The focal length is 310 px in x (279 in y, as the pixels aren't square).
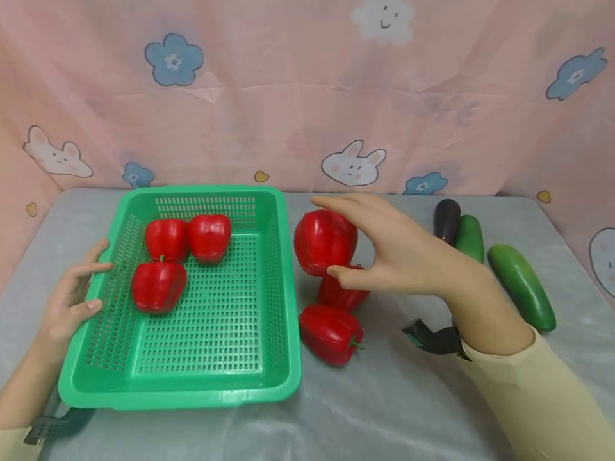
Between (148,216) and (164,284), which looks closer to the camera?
(164,284)

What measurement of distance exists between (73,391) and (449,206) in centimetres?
66.3

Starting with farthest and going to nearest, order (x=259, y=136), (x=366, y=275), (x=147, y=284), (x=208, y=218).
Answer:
(x=259, y=136)
(x=208, y=218)
(x=147, y=284)
(x=366, y=275)

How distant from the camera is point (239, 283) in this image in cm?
51.0

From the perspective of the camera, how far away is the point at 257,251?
1.817ft

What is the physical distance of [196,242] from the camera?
0.483 meters

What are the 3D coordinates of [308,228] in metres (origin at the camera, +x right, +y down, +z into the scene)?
(0.001, -0.003, 0.377)

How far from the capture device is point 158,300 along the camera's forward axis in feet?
1.379

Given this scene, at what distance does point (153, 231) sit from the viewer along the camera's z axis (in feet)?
1.544

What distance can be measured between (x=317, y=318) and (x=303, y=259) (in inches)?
4.81

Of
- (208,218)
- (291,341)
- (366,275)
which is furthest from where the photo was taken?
(208,218)

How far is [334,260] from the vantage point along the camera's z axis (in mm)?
365

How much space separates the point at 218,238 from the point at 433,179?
459 millimetres

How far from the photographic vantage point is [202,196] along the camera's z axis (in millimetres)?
525

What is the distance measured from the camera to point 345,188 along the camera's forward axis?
0.679 meters

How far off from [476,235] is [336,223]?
35.1 centimetres

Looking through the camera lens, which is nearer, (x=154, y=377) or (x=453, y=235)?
(x=154, y=377)

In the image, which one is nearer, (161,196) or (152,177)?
(161,196)

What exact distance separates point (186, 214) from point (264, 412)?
0.357 meters

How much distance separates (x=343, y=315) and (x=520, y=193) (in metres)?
0.532

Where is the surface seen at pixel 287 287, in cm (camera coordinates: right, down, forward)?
(-2.7, 8.3, 40.8)

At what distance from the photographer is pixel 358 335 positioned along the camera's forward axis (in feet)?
1.475

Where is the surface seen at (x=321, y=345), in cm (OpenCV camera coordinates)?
(1.8, 17.1, 42.0)
